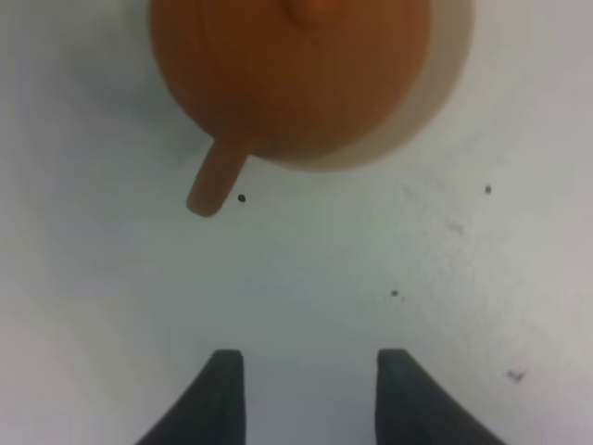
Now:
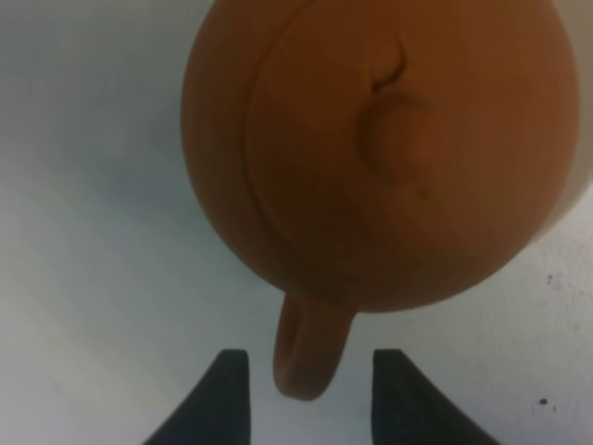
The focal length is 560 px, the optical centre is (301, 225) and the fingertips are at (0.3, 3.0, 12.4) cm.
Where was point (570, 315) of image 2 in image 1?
[421, 223]
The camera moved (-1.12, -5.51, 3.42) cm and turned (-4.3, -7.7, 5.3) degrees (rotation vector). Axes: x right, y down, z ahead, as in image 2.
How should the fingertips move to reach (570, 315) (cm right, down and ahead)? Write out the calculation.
Same point in image 1: (421, 223)
Lens distortion: small
With the camera's turn undone = (421, 223) rotated by (4.3, 7.7, -5.3) degrees = (500, 165)
Parallax in y = 165 - 315 = -150 px
Pixels from centre = 165 - 225 = -60 px
Depth = (focal length × move down - pixels from centre × move ahead) / parallax = (560 × (-5.51) - (-60) × 3.42) / (-150) = (-3085.6 - (-205.2)) / (-150) = -2880.4 / (-150) = 19.2 cm
Right of the camera = (x - centre x) × depth / focal length = (570 - 301) × 19.2 / 560 = 9.2 cm
Down from the camera = (y - centre y) × depth / focal length = (315 - 225) × 19.2 / 560 = 3.1 cm
From the fingertips = (right, down, depth) - fingertips = (9.2, 3.1, 19.2) - (0.3, 3.0, 12.4) = (8.9, 0.1, 6.8) cm
Between the fingers? no
